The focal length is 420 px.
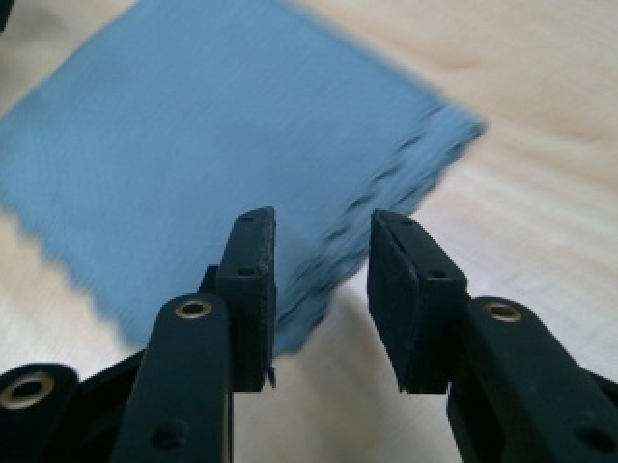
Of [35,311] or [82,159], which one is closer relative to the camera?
[35,311]

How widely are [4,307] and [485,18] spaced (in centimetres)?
20.4

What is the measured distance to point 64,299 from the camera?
0.120m

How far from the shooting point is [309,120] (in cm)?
15.0

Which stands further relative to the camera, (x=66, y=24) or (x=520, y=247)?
(x=66, y=24)

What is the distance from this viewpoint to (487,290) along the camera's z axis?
0.122m

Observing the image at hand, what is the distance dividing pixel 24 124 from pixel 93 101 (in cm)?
2.7

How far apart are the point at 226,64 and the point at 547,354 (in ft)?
0.473

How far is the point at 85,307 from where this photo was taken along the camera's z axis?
11.9cm

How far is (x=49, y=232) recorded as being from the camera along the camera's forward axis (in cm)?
13.0

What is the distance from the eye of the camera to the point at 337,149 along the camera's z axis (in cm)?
14.5

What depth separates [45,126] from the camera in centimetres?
14.8

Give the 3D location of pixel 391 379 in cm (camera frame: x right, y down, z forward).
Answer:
(2.1, 3.9, 11.1)

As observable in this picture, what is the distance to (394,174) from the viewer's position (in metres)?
0.140

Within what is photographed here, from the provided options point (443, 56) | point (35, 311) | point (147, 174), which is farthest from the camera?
point (443, 56)

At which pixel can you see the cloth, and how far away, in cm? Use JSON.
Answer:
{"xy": [209, 153], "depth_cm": 14.3}

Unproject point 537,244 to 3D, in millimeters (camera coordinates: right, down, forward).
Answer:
(68, 4, 129)
